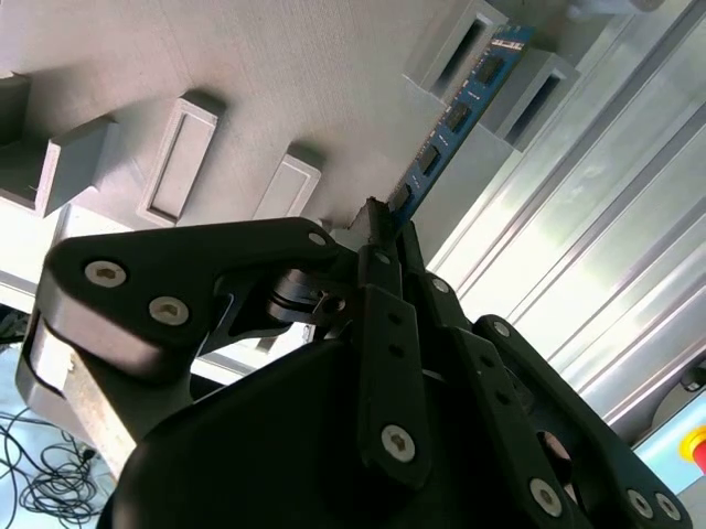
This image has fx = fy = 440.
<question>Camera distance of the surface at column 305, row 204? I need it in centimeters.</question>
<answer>19.5cm or so.</answer>
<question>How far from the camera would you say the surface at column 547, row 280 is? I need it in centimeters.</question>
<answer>The surface at column 547, row 280 sits about 24.2cm away.</answer>
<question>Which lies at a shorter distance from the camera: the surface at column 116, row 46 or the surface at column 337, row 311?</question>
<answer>The surface at column 337, row 311 is in front.</answer>
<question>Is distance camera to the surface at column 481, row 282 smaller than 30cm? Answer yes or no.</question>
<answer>yes</answer>
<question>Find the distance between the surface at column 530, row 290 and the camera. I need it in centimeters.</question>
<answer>Looks like 24.5cm.</answer>
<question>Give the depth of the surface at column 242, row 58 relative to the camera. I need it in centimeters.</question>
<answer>Approximately 17.4cm.</answer>
